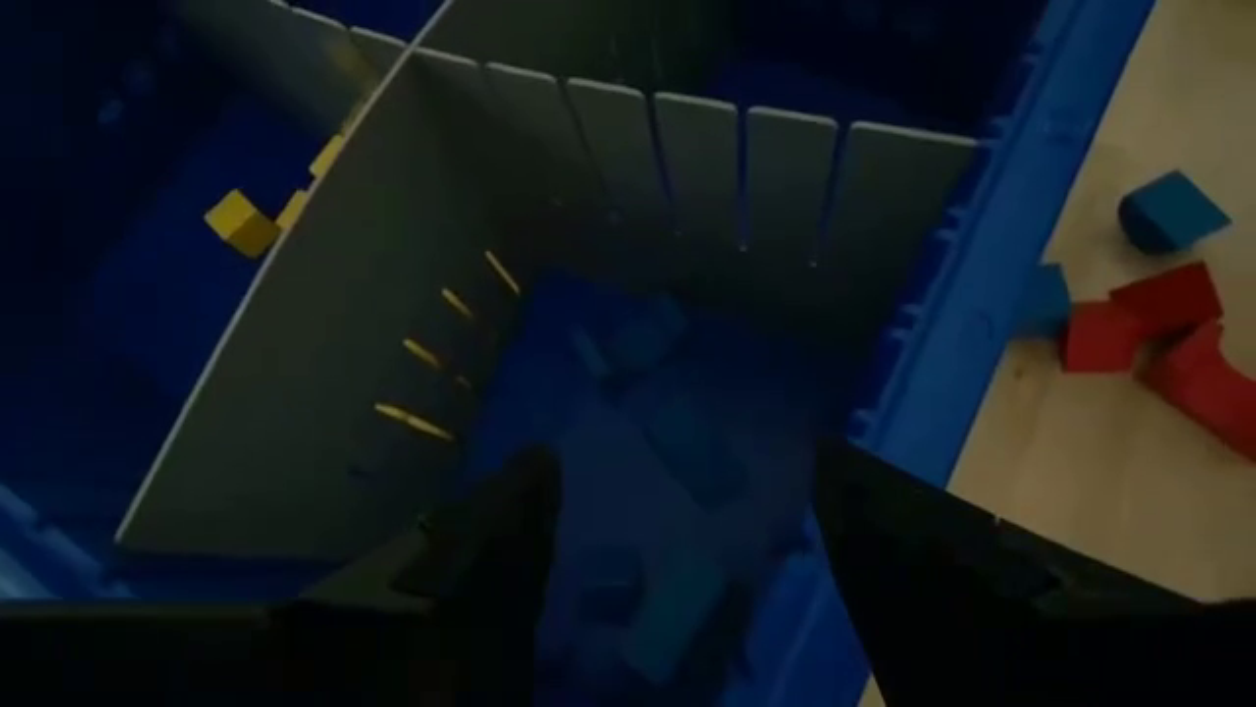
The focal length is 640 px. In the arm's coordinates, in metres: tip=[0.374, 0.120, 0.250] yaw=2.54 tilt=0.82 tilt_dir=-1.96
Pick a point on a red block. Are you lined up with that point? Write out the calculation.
Red block: at (1170, 301)
Where the gripper would land if it went straight down: (755, 595)
Offset right in the image: about 0.217 m
Offset up in the image: about 0.132 m
Image right, in the arm's axes = (cos(yaw), sin(yaw)) = (cos(2.54), sin(2.54)) = (-0.824, 0.566)
Image up, in the arm's axes = (-sin(yaw), cos(yaw)) = (-0.566, -0.824)
Move = offset right * image right + offset up * image up = 0.217 * (-0.824, 0.566) + 0.132 * (-0.566, -0.824) = (-0.254, 0.014) m
Goal = tip + move = (0.374, 0.120) + (-0.254, 0.014) = (0.120, 0.134) m
Distance to move = sqrt((-0.254)^2 + 0.014^2) = 0.254 m
Lined up (within 0.02 m)? 0.254 >= 0.02, so no
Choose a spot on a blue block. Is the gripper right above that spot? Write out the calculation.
Blue block: at (1170, 215)
Where the gripper would land if it went straight down: (755, 595)
Offset right in the image: about 0.229 m
Offset up in the image: about 0.179 m
Image right, in the arm's axes = (cos(yaw), sin(yaw)) = (cos(2.54), sin(2.54)) = (-0.824, 0.566)
Image up, in the arm's axes = (-sin(yaw), cos(yaw)) = (-0.566, -0.824)
Move = offset right * image right + offset up * image up = 0.229 * (-0.824, 0.566) + 0.179 * (-0.566, -0.824) = (-0.290, -0.018) m
Goal = tip + move = (0.374, 0.120) + (-0.290, -0.018) = (0.084, 0.102) m
Distance to move = sqrt((-0.290)^2 + (-0.018)^2) = 0.291 m
Lined up (within 0.02 m)? 0.291 >= 0.02, so no
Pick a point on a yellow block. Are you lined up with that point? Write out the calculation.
Yellow block: at (238, 222)
Where the gripper would land if it went straight down: (755, 595)
Offset right in the image: about -0.328 m
Offset up in the image: about 0.242 m
Image right, in the arm's axes = (cos(yaw), sin(yaw)) = (cos(2.54), sin(2.54)) = (-0.824, 0.566)
Image up, in the arm's axes = (-sin(yaw), cos(yaw)) = (-0.566, -0.824)
Move = offset right * image right + offset up * image up = -0.328 * (-0.824, 0.566) + 0.242 * (-0.566, -0.824) = (0.133, -0.385) m
Goal = tip + move = (0.374, 0.120) + (0.133, -0.385) = (0.507, -0.265) m
Distance to move = sqrt(0.133^2 + (-0.385)^2) = 0.407 m
Lined up (within 0.02 m)? 0.407 >= 0.02, so no
